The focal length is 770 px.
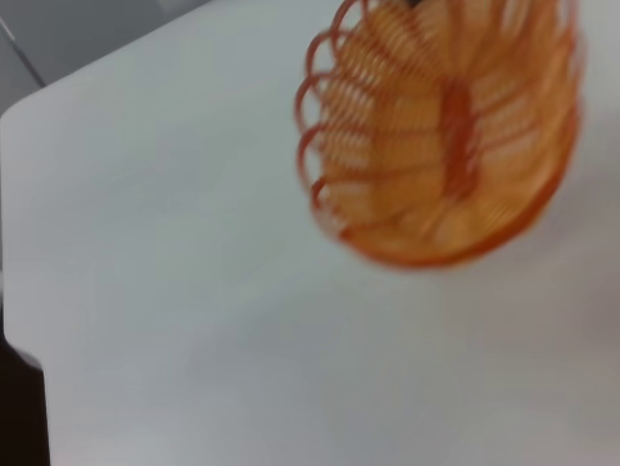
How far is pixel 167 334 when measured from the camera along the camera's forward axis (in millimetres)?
432

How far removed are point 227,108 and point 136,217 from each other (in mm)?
128

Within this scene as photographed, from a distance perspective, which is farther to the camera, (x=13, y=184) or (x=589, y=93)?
(x=13, y=184)

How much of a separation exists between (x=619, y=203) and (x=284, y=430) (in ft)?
0.63

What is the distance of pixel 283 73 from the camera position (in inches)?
24.60

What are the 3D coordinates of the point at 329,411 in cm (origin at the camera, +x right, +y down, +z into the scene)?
(0.9, 7.9, 34.7)

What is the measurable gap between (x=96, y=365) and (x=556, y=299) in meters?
0.25

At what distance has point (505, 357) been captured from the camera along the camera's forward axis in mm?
333

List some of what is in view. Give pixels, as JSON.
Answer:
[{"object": "basket", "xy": [447, 150]}]

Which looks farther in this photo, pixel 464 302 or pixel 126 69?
pixel 126 69

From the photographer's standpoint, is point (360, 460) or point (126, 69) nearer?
point (360, 460)

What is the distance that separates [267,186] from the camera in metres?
0.51

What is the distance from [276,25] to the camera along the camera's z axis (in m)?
0.71

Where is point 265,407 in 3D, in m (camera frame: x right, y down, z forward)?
(-0.021, 0.081, 0.364)

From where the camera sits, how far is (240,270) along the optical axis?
0.45 meters

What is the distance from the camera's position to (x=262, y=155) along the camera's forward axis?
0.54 m

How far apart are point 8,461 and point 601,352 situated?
67.9 cm

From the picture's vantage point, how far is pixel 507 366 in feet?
1.08
